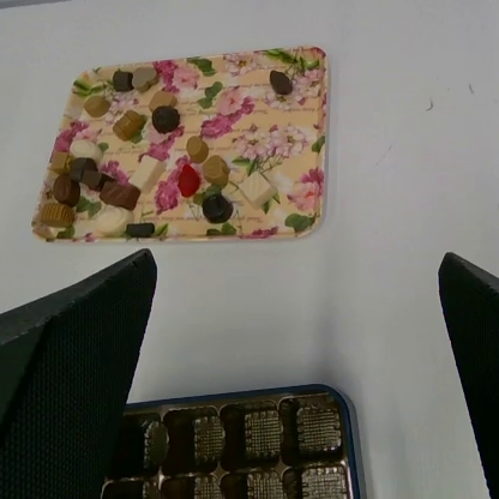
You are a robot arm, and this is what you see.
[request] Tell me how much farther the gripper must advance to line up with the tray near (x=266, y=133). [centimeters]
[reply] It's 27.7 centimeters.
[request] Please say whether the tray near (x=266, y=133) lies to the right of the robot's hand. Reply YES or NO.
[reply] NO.
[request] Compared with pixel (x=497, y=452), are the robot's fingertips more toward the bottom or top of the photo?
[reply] The robot's fingertips are nearer the top of the photo than pixel (x=497, y=452).
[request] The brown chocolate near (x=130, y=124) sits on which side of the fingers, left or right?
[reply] From what I can see, left.
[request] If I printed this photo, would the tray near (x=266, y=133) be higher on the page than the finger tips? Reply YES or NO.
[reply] YES.
